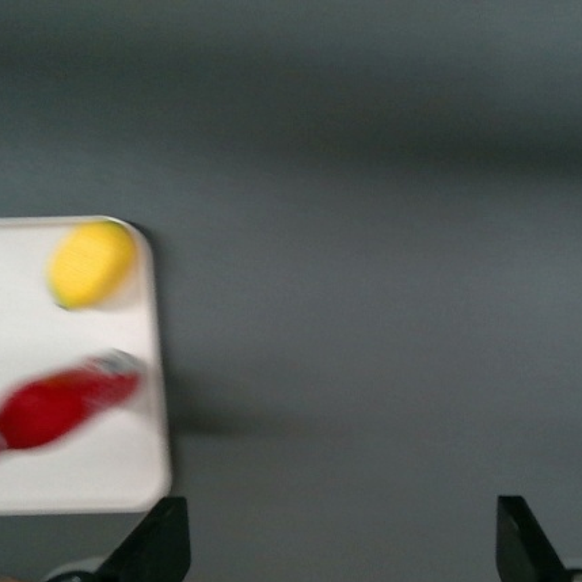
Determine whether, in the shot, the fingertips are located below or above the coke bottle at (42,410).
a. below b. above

a

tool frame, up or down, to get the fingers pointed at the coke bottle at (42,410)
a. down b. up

a

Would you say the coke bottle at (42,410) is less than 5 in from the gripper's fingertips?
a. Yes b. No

b

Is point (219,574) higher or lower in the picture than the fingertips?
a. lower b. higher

a

